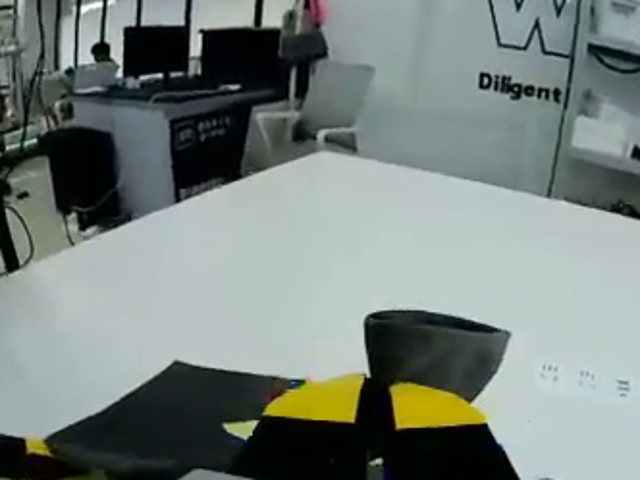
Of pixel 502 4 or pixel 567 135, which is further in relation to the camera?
pixel 502 4

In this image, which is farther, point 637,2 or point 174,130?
point 174,130

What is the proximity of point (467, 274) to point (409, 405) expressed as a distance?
1.513 feet

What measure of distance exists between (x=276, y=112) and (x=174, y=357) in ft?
7.086

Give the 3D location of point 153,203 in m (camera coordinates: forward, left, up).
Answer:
(2.214, 0.967, 0.189)

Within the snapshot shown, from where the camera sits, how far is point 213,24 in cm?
369.2

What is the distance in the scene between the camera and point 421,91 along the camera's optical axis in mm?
2412

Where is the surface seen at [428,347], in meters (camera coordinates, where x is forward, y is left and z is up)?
(0.121, -0.033, -0.034)

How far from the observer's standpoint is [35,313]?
38.8 centimetres

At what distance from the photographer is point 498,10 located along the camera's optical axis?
2.012m

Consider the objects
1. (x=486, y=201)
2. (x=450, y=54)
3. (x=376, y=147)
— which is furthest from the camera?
(x=450, y=54)

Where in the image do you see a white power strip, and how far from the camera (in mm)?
[588, 382], 322 mm

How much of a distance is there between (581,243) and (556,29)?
201.0cm

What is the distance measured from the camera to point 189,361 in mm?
361

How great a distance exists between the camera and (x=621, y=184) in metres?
1.864

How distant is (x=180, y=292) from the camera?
1.515 feet

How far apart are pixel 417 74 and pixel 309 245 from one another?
208.6 cm

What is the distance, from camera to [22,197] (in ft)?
8.715
